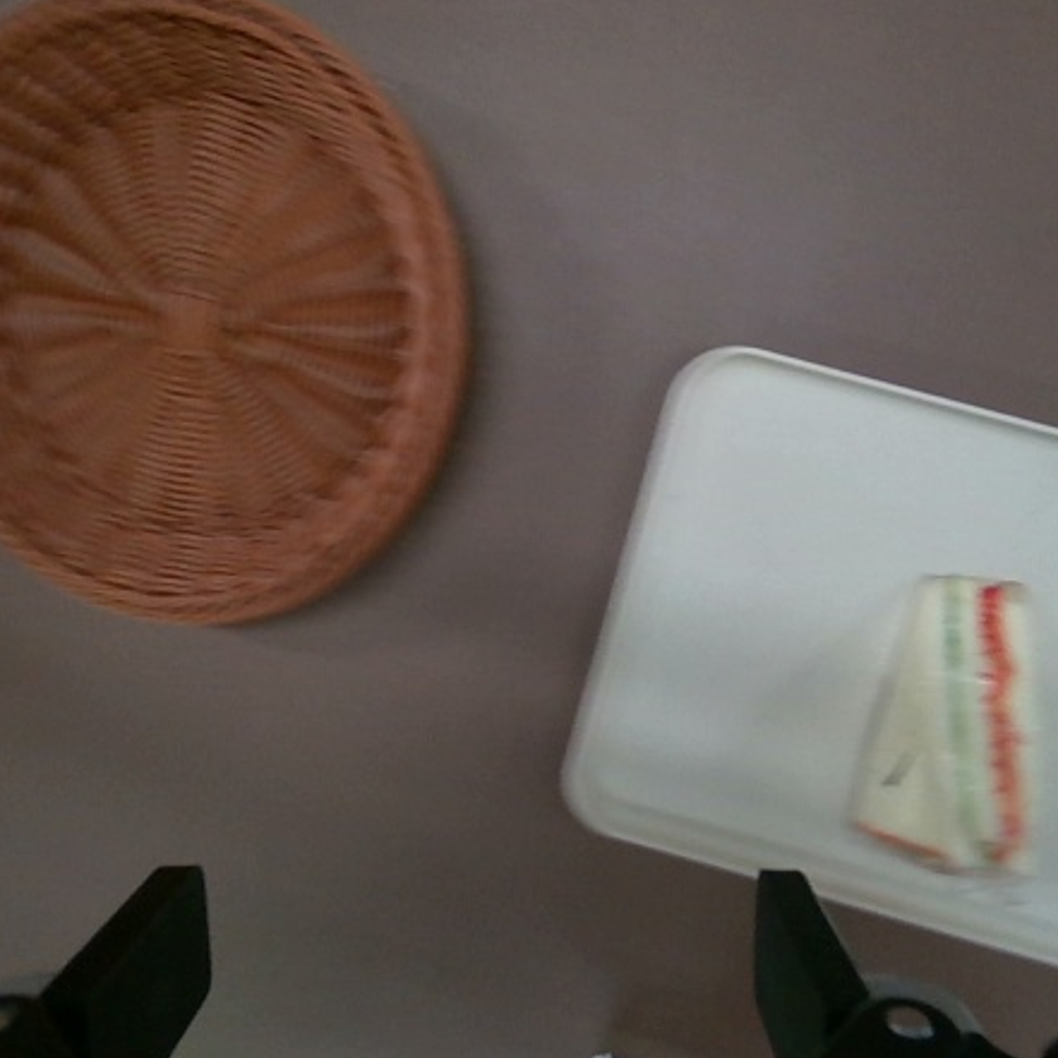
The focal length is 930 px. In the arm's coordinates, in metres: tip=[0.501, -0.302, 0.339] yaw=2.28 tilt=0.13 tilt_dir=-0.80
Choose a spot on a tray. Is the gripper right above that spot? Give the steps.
Tray: at (792, 569)
Where the gripper would land: (615, 571)
Gap right in the image ≈ 0.090 m
Gap up in the image ≈ 0.000 m
Image right, in the arm's axes = (cos(yaw), sin(yaw)) = (cos(2.28), sin(2.28)) = (-0.651, 0.759)
Image up, in the arm's axes = (-sin(yaw), cos(yaw)) = (-0.759, -0.651)
Move = gap right × image right + gap up × image up = 0.090 × (-0.651, 0.759) + 0.000 × (-0.759, -0.651) = (-0.059, 0.068) m
Target = tip + move = (0.501, -0.302) + (-0.059, 0.068) = (0.442, -0.234) m
Length of the move = √((-0.059)² + 0.068²) = 0.090 m
Lined up (within 0.02 m)? 0.090 ≥ 0.02, so no
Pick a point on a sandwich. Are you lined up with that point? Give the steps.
Sandwich: at (946, 754)
Where the gripper would land: (615, 571)
Gap right in the image ≈ 0.171 m
Gap up in the image ≈ -0.095 m
Image right, in the arm's axes = (cos(yaw), sin(yaw)) = (cos(2.28), sin(2.28)) = (-0.651, 0.759)
Image up, in the arm's axes = (-sin(yaw), cos(yaw)) = (-0.759, -0.651)
Move = gap right × image right + gap up × image up = 0.171 × (-0.651, 0.759) + (-0.095) × (-0.759, -0.651) = (-0.039, 0.192) m
Target = tip + move = (0.501, -0.302) + (-0.039, 0.192) = (0.462, -0.110) m
Length of the move = √((-0.039)² + 0.192²) = 0.196 m
Lined up (within 0.02 m)? 0.196 ≥ 0.02, so no
